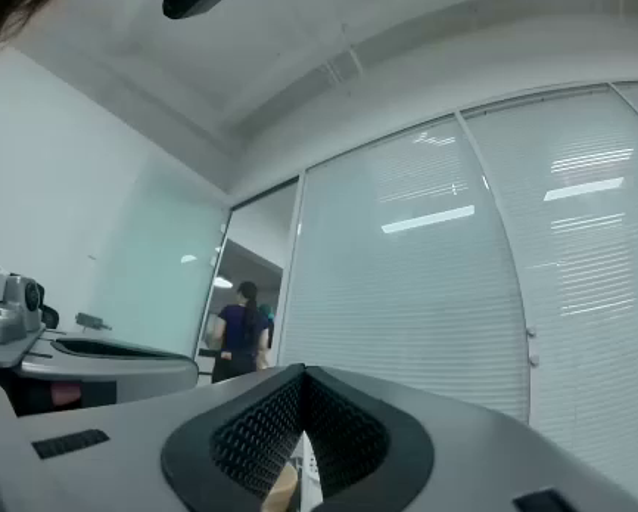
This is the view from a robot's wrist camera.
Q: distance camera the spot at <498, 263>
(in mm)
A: Around 656 mm.
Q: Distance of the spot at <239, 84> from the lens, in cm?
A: Depth: 166.5 cm.
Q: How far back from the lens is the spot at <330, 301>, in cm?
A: Somewhere near 95.9 cm.
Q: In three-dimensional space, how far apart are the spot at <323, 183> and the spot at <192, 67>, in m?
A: I'd say 1.757 m.
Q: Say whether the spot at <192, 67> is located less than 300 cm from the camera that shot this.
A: yes
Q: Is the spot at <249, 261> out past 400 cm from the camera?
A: no
